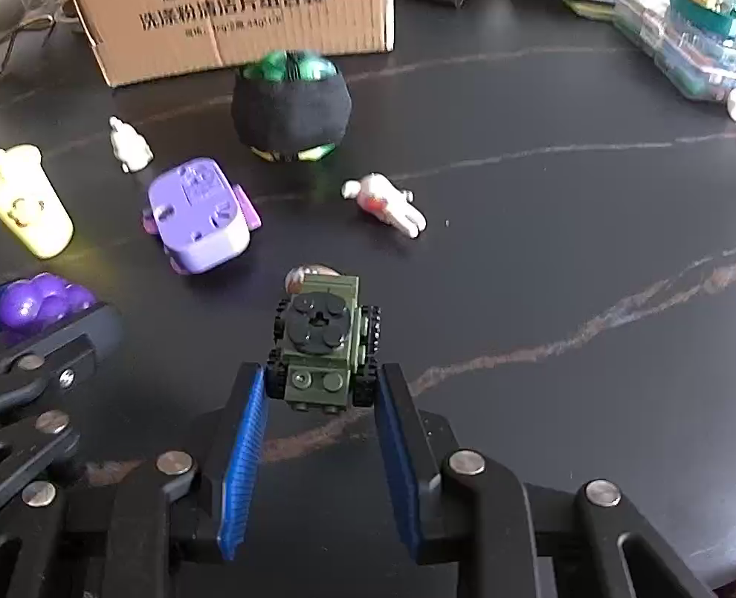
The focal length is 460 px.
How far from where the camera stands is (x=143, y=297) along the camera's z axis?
0.199m

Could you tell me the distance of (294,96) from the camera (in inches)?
7.64

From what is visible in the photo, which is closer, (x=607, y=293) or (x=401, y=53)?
(x=607, y=293)

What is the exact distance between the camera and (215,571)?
13.7 centimetres

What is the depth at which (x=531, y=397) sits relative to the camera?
0.557ft

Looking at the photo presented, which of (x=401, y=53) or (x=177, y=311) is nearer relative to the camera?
(x=177, y=311)

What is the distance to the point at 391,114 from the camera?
263mm

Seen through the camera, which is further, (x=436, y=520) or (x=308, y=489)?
(x=308, y=489)

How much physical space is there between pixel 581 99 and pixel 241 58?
0.251m

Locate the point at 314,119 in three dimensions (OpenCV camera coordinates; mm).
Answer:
(-24, -85, 203)

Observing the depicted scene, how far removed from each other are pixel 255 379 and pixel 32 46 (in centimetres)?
59.8

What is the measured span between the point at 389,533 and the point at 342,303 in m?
0.090

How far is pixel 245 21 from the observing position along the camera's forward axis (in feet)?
0.885

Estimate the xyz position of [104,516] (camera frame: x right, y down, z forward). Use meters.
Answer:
(-0.043, 0.039, 0.062)

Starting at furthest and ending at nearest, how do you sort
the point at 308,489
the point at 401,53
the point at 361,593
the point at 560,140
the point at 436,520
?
the point at 401,53, the point at 560,140, the point at 308,489, the point at 361,593, the point at 436,520

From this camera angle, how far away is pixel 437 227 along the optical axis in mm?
215

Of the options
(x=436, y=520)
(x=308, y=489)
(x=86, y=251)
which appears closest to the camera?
(x=436, y=520)

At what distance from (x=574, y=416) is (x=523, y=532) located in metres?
0.119

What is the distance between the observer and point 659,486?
0.475 feet

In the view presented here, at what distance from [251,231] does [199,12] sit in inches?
7.16

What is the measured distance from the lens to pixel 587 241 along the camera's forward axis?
0.683 ft

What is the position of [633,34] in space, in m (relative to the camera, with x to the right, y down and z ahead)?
(0.258, -0.236, 0.322)

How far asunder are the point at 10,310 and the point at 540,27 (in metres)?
0.424
